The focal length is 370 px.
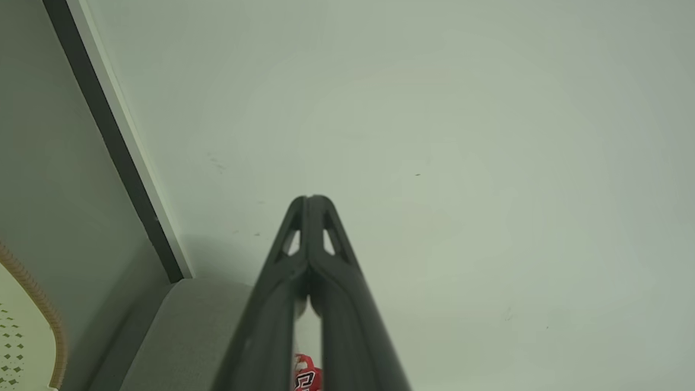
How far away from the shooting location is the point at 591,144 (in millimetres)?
687

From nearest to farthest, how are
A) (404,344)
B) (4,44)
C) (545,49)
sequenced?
1. (4,44)
2. (545,49)
3. (404,344)

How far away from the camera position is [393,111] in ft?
2.089

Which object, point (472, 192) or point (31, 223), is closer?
point (31, 223)

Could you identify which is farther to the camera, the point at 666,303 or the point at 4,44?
the point at 666,303

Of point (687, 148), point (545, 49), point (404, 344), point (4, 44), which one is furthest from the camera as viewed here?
point (404, 344)

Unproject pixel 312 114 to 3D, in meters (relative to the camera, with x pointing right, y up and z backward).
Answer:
(-0.060, 0.140, -0.630)

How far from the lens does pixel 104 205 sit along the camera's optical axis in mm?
646

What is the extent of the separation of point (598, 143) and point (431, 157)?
29.2 cm

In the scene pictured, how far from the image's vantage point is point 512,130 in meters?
0.668

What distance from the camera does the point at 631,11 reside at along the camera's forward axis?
0.560 meters

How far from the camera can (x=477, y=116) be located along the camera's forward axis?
2.135ft

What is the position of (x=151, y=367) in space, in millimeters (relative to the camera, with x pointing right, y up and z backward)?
(-327, -290, -575)

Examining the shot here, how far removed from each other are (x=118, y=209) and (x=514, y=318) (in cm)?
96.5

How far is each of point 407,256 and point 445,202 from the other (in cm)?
15.9

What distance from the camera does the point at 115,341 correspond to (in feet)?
2.157

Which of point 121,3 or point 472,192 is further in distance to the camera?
point 472,192

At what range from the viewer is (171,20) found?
0.526 metres

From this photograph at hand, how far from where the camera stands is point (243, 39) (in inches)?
21.68

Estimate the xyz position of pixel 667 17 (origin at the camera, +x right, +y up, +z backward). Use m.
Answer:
(0.475, 0.264, -0.566)

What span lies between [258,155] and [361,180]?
20.2cm

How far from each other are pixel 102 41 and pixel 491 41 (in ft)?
2.005

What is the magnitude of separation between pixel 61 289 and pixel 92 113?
12.16 inches
